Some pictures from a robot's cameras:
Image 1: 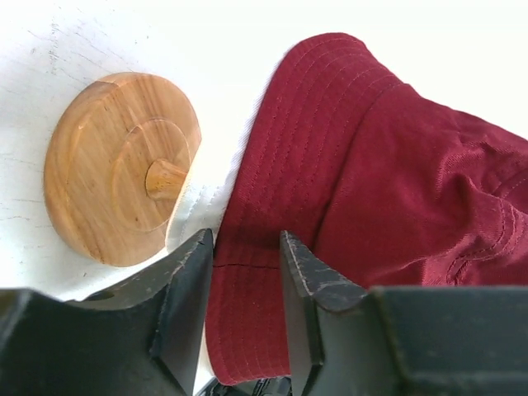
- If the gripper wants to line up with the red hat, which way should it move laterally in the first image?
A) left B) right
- B
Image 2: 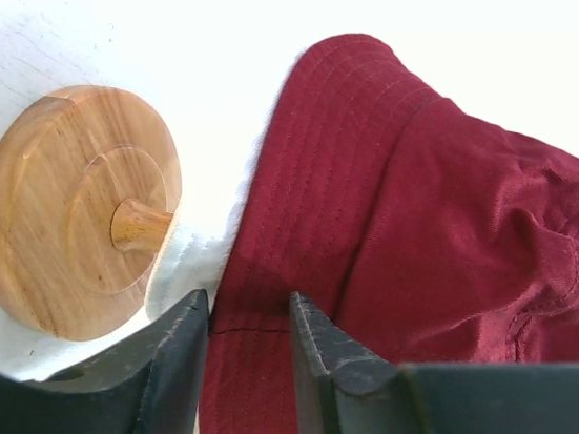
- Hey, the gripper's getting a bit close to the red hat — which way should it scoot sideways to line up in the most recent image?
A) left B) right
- B
